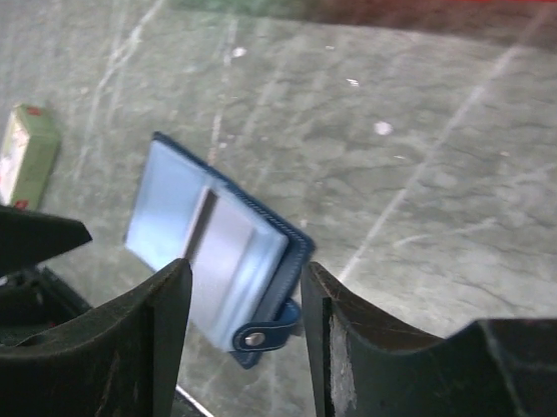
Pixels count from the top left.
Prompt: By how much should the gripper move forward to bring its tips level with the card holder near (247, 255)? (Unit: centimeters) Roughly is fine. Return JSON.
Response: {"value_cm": 6}

